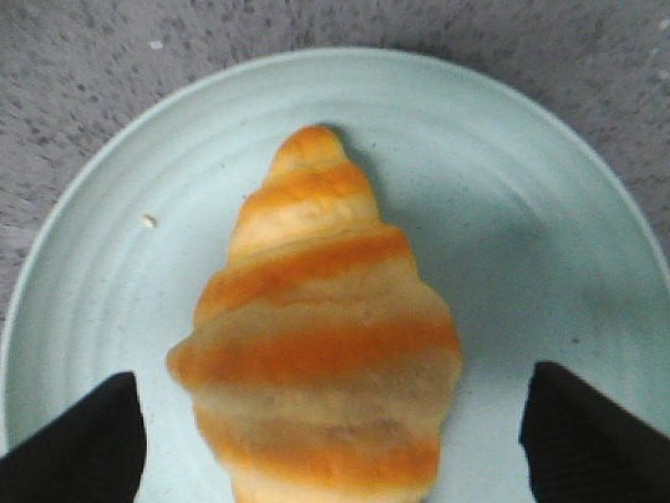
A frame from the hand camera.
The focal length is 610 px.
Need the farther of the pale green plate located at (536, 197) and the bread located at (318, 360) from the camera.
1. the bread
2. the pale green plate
2. the pale green plate
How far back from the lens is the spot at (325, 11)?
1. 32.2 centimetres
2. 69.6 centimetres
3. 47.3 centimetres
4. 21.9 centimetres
4. 21.9 centimetres
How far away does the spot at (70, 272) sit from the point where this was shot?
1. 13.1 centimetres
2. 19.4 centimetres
2. 19.4 centimetres
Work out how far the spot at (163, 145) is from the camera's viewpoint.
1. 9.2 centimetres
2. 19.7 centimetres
2. 19.7 centimetres
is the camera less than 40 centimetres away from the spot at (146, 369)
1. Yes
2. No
1. Yes
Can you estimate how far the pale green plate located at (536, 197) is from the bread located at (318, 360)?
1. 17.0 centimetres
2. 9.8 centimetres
2. 9.8 centimetres
